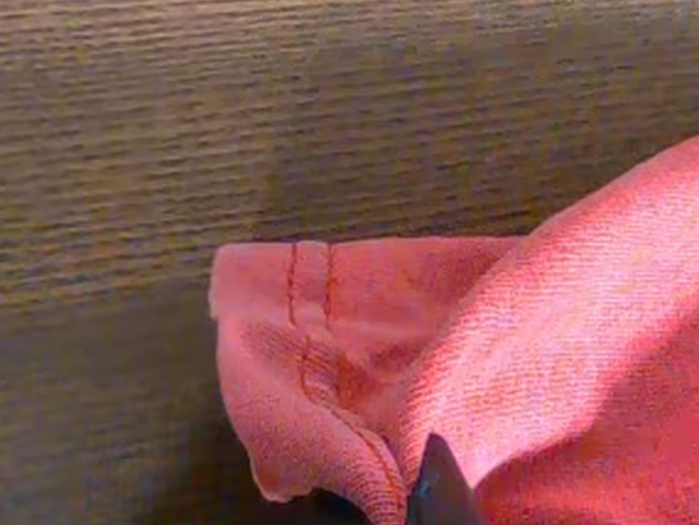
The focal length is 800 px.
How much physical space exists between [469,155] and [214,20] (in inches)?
2.25

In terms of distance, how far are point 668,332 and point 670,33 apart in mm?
68

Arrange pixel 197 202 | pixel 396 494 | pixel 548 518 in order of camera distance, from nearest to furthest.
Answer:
pixel 396 494 < pixel 548 518 < pixel 197 202

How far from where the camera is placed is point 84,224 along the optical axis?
0.151m

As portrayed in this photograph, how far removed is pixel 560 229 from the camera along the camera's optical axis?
131 millimetres

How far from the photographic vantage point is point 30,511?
150 millimetres

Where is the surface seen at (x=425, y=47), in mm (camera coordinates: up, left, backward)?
(44, -16, -159)

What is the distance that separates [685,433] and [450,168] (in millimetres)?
65

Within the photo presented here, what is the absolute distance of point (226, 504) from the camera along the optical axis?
15.3 centimetres

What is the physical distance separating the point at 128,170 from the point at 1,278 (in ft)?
0.098

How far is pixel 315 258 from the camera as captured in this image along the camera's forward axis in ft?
0.488

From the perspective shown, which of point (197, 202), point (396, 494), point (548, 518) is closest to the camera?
point (396, 494)

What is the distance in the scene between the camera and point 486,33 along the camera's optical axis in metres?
0.161

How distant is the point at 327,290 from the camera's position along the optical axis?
14.5 centimetres

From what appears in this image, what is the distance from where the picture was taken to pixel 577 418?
0.450 ft

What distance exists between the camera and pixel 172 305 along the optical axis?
0.502 feet

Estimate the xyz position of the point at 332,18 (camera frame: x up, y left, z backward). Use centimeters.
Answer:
(4.9, 0.3, -15.7)

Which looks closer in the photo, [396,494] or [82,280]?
[396,494]

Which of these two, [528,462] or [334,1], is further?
[334,1]

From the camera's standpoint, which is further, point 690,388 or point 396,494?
point 690,388

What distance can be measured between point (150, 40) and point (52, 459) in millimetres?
80

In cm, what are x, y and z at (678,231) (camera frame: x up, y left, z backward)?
(0.5, -5.8, -13.7)

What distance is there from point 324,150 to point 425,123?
2.1cm
